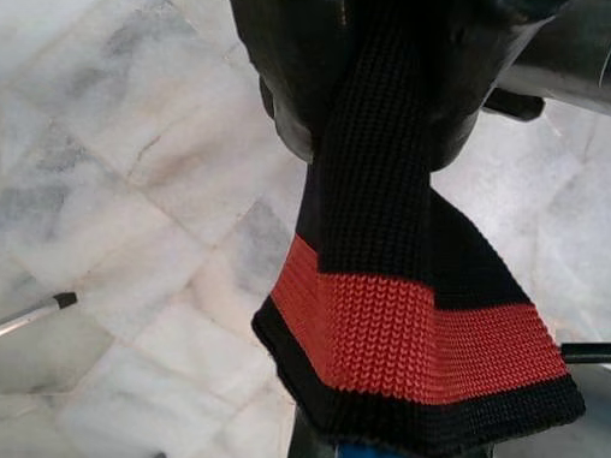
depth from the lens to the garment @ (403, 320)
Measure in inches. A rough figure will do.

Roughly 2 inches.

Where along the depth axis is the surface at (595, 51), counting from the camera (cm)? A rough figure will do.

Around 28 centimetres.

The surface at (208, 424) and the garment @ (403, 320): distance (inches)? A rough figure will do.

They're about 36 inches apart.

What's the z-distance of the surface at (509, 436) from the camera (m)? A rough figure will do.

0.07 metres or so.

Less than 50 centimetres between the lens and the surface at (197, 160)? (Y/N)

N

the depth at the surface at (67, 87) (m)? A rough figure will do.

The surface at (67, 87) sits about 0.70 metres away.

